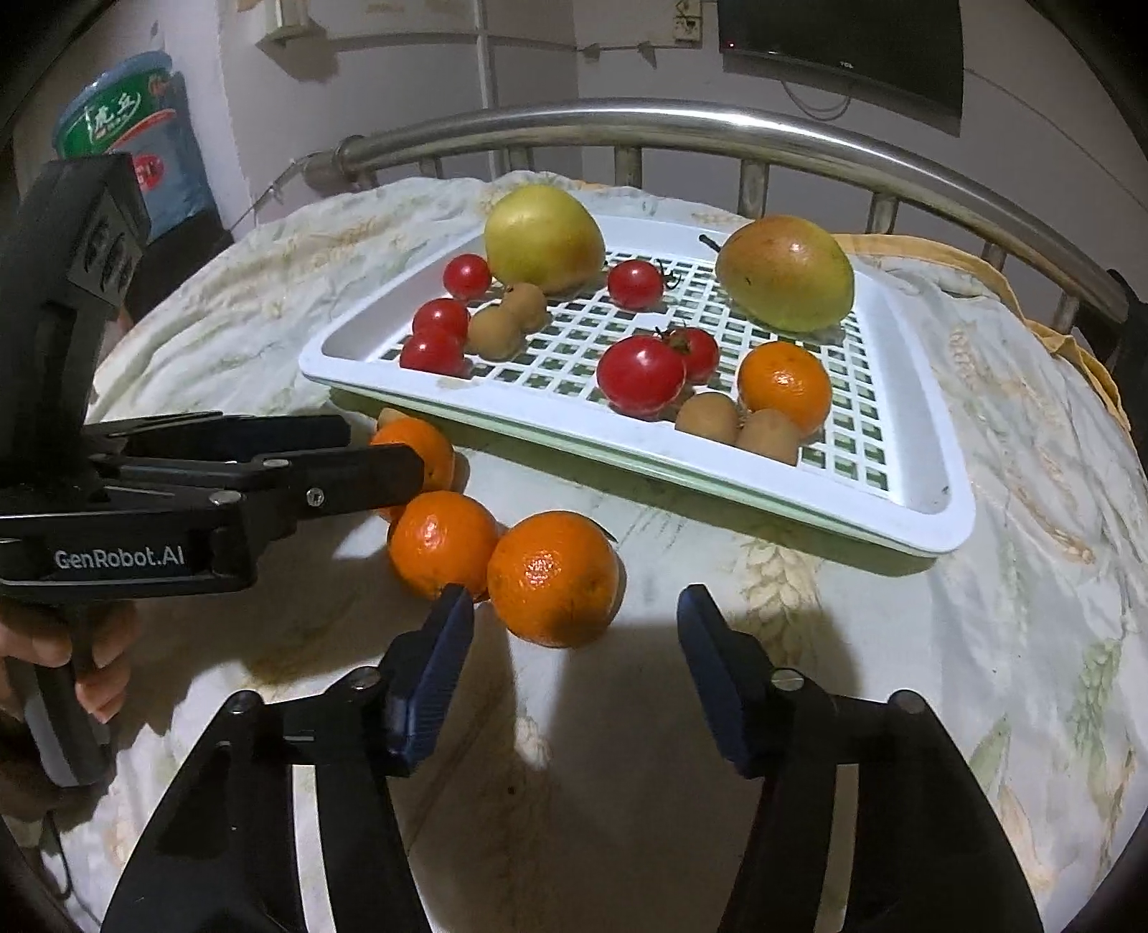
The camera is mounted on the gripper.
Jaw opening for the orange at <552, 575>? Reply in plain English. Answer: Somewhere near 3.7 cm.
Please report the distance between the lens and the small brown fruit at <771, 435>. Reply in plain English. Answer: 14.0 cm, roughly.
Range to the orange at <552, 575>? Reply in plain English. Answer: It's 11.3 cm away.
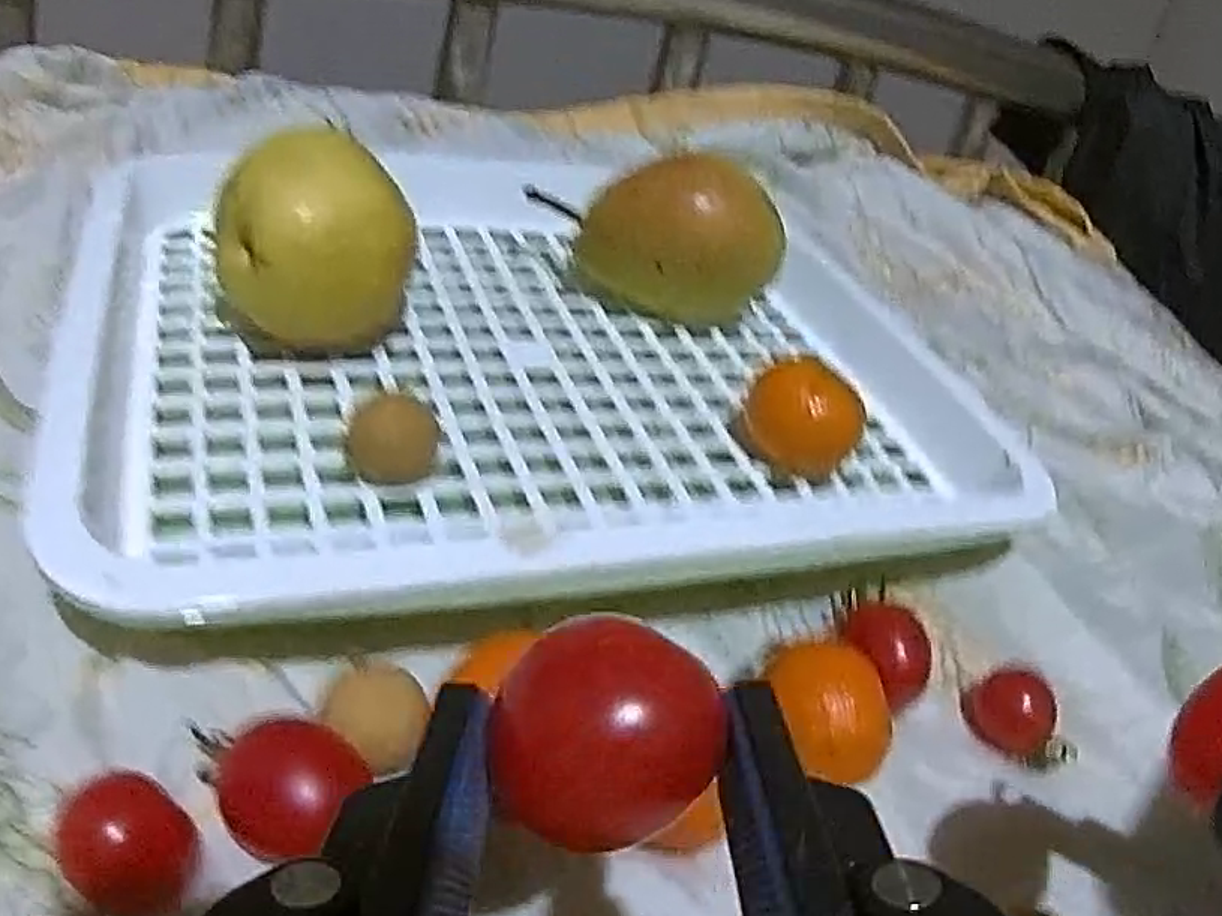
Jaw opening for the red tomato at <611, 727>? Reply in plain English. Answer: Somewhere near 2.8 cm.
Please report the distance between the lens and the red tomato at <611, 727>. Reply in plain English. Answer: 10.5 cm, roughly.
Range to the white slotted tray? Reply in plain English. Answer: It's 23.5 cm away.
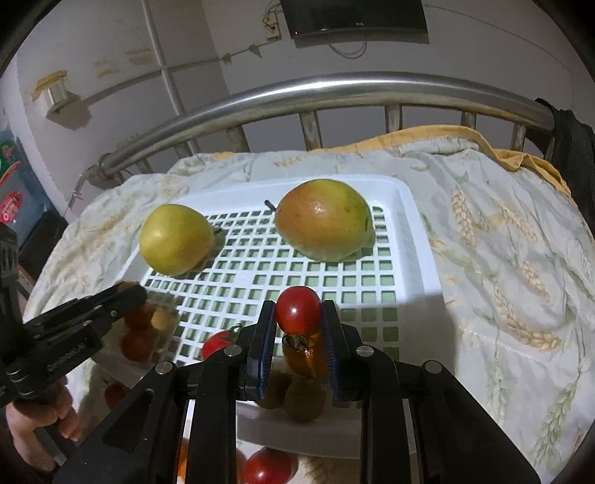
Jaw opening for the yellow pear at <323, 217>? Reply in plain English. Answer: Somewhere near 7.1 cm.
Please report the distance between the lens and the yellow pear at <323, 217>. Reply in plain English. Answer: 15.9 cm, roughly.
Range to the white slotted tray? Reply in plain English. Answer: It's 16.7 cm away.
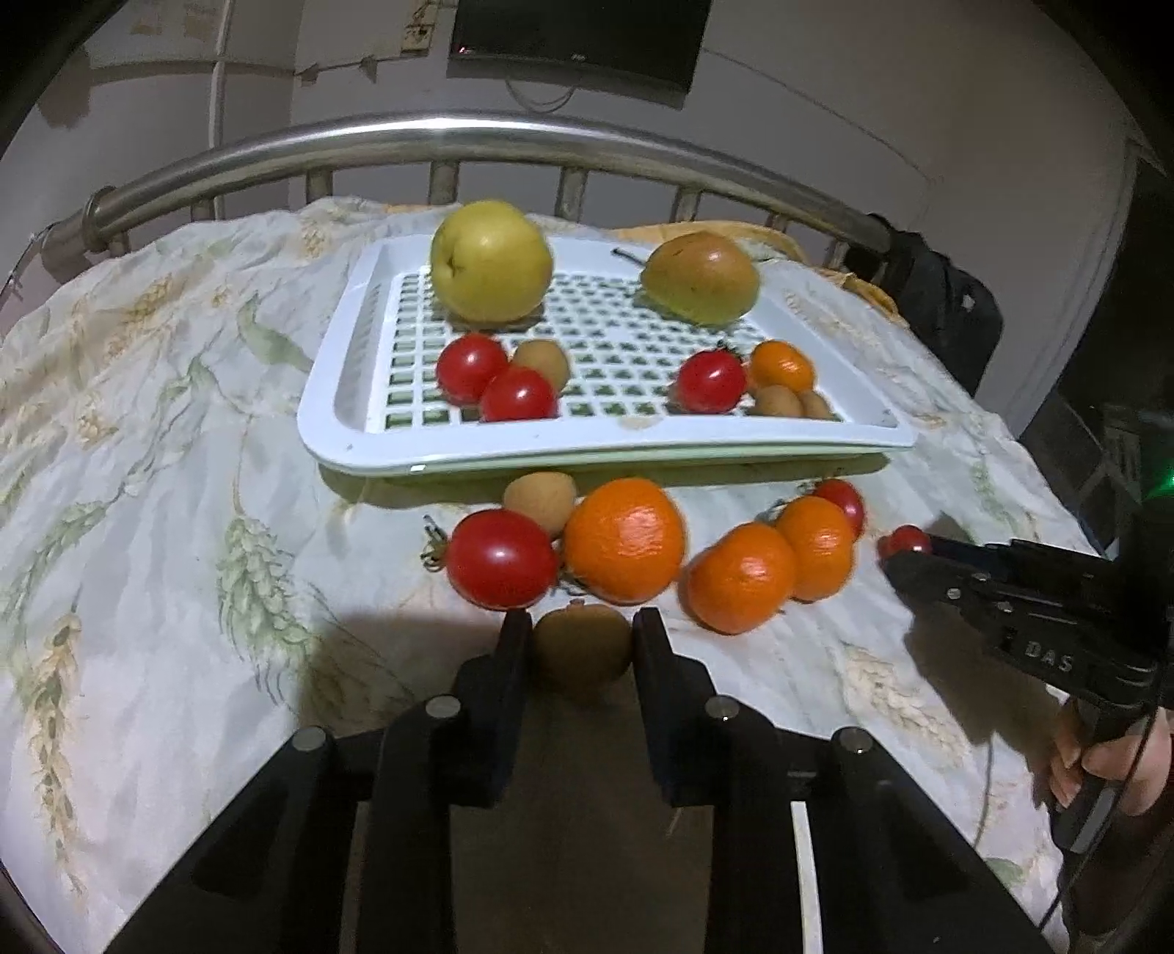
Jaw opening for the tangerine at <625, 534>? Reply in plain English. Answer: Somewhere near 3.6 cm.
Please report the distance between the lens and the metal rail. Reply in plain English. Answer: 38.1 cm, roughly.
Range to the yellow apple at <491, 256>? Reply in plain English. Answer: It's 19.2 cm away.
